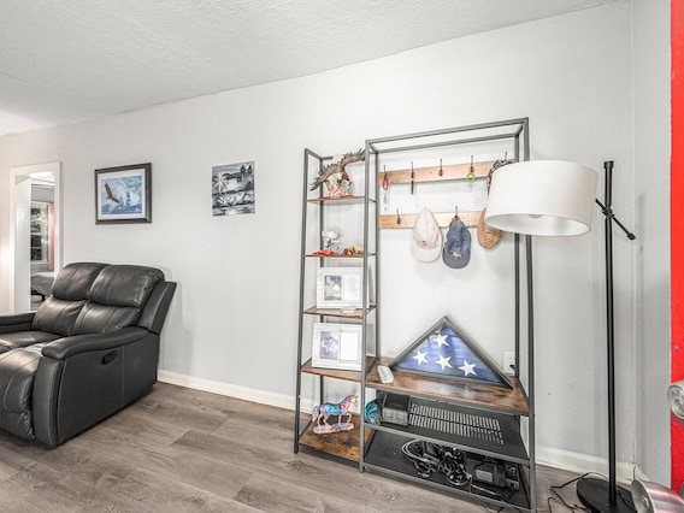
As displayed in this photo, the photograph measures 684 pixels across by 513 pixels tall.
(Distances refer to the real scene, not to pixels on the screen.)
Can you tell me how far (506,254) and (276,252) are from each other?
59.7 inches

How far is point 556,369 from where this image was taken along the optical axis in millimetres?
1778

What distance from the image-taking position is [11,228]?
344 centimetres

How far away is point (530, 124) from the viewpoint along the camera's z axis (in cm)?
182

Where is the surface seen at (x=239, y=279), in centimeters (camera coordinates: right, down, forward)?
(-83, 19, 246)

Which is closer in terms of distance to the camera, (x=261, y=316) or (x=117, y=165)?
(x=261, y=316)

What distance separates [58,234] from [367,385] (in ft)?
11.7

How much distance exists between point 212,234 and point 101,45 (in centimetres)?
139

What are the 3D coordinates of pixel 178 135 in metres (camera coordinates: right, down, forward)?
(-1.43, -1.05, 2.66)

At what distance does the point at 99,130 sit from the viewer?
2996 millimetres

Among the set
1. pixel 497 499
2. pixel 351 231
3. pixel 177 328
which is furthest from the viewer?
pixel 177 328

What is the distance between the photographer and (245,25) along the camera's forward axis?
70.3 inches

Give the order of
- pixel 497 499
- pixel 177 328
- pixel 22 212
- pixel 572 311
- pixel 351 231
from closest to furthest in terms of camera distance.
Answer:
pixel 497 499, pixel 572 311, pixel 351 231, pixel 177 328, pixel 22 212

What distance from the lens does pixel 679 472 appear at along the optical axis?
450 millimetres

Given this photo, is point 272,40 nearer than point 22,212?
Yes

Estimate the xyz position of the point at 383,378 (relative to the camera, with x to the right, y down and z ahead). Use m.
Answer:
(0.21, 0.64, 1.68)

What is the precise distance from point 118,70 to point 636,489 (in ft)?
10.3

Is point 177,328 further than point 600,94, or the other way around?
point 177,328

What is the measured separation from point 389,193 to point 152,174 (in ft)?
7.09

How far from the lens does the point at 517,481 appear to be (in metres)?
1.55

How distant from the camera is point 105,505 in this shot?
1386mm

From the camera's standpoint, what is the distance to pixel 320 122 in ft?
7.34

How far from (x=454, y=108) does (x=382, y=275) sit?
110 cm
